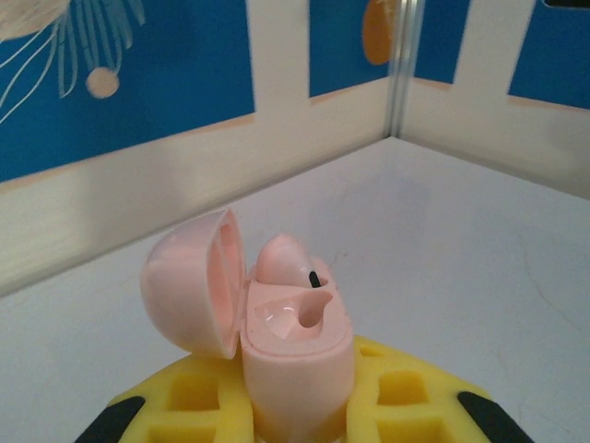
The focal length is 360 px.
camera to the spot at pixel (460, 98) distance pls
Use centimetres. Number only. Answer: 76.3
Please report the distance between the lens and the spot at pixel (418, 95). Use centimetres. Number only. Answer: 83.3
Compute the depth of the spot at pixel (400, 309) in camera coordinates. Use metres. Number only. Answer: 0.415
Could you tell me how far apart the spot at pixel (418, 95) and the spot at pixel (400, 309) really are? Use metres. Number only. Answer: 0.594
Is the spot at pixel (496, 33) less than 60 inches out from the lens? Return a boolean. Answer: true
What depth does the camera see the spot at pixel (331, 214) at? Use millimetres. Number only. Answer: 584
